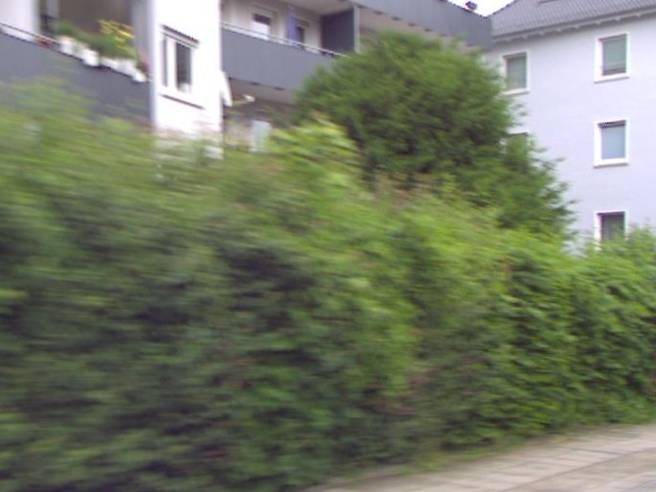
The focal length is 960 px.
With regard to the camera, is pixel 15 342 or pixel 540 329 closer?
pixel 15 342

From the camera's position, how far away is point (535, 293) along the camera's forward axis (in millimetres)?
12359

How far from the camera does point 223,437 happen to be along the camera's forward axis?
289 inches

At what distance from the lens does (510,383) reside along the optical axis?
11.8m

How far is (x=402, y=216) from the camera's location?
9.30m

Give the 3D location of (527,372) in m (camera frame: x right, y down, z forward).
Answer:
(2.36, 1.51, 12.47)

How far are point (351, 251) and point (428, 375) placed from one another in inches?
111

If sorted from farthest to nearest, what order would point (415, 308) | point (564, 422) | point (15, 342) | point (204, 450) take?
point (564, 422)
point (415, 308)
point (204, 450)
point (15, 342)

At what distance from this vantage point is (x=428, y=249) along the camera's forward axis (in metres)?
9.57

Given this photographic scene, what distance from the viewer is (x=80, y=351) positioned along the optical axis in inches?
237

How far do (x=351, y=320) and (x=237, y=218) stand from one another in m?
1.68

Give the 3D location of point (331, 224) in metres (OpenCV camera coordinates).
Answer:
(0.01, -0.16, 7.87)

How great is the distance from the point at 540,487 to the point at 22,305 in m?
5.25

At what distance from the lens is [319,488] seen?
7989 mm

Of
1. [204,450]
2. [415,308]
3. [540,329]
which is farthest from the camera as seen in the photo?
[540,329]

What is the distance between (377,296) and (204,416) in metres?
2.16

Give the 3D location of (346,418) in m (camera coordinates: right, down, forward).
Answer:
(0.16, 1.47, 8.69)

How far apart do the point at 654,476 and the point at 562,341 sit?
3.94 m

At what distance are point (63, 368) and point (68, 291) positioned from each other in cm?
48

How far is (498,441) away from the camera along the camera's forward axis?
11.7 metres

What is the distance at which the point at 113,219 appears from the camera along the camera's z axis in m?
5.98

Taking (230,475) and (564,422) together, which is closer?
(230,475)

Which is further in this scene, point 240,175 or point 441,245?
point 441,245
